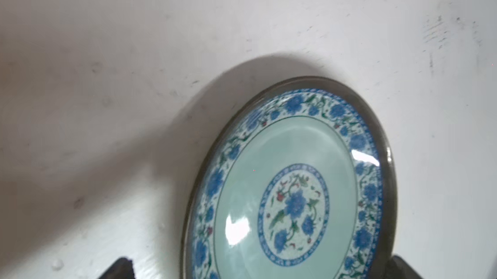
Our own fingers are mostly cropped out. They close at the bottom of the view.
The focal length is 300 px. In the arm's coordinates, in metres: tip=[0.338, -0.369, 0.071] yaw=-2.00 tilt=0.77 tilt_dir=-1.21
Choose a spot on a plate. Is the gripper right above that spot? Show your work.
Plate: at (290, 225)
Spot straight below the gripper: (195, 229)
Offset right in the image ≈ 0.062 m
Offset up in the image ≈ -0.013 m
Image right, in the arm's axes = (cos(yaw), sin(yaw)) = (cos(-2.00), sin(-2.00)) = (-0.416, -0.909)
Image up, in the arm's axes = (-sin(yaw), cos(yaw)) = (0.909, -0.416)
Move = offset right · image right + offset up · image up = 0.062 · (-0.416, -0.909) + (-0.013) · (0.909, -0.416) = (-0.038, -0.051) m
Goal = tip + move = (0.338, -0.369) + (-0.038, -0.051) = (0.300, -0.420) m
Length of the move = √((-0.038)² + (-0.051)²) = 0.064 m
Lined up (within 0.02 m)? 0.064 ≥ 0.02, so no
